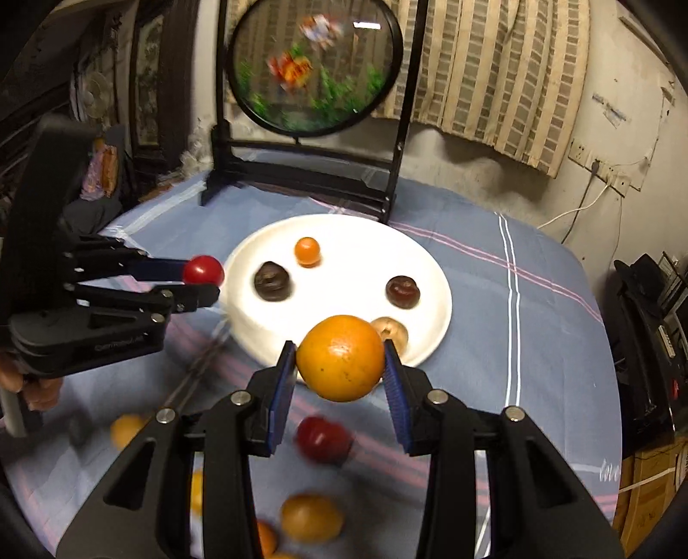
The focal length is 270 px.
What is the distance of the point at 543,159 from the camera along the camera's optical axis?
0.608 meters

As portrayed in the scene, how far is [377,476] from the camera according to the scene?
16.8 cm

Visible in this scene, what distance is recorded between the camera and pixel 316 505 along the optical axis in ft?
0.430

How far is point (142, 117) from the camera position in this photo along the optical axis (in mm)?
1065

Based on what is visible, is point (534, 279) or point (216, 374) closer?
point (216, 374)

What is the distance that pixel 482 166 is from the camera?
83.3 centimetres

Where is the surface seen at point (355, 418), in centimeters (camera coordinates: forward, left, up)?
(20.7, -1.3, -11.8)

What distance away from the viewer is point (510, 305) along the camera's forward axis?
301 mm

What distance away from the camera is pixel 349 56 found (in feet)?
0.909

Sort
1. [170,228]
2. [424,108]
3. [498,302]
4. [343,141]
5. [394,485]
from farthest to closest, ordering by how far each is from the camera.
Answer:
1. [343,141]
2. [424,108]
3. [170,228]
4. [498,302]
5. [394,485]

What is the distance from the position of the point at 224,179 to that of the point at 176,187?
0.115m

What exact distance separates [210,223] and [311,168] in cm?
28.2

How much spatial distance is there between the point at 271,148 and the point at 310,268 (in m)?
0.247

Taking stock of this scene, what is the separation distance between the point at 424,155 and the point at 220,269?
3.190 feet

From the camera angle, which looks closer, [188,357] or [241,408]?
[241,408]

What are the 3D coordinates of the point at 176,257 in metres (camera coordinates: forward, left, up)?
(0.325, 0.235, 0.034)

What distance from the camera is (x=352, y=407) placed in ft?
0.701

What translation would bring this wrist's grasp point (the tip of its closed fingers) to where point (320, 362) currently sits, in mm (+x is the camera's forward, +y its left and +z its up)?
(-31, 9, 5)

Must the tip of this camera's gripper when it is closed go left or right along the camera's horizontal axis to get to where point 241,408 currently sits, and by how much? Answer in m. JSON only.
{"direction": "left", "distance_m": 0.031}

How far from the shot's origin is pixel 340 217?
374 millimetres

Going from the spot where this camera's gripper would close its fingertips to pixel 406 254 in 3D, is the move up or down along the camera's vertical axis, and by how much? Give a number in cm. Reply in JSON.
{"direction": "up", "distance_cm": 7.1}

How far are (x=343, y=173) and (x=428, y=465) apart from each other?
552 mm

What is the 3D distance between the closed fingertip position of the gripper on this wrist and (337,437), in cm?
8.5

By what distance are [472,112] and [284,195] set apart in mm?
690

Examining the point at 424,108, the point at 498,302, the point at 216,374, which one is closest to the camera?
the point at 216,374

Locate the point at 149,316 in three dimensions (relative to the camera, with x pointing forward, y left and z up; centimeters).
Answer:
(10.2, 9.2, -1.7)

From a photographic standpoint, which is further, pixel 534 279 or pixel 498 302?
pixel 534 279
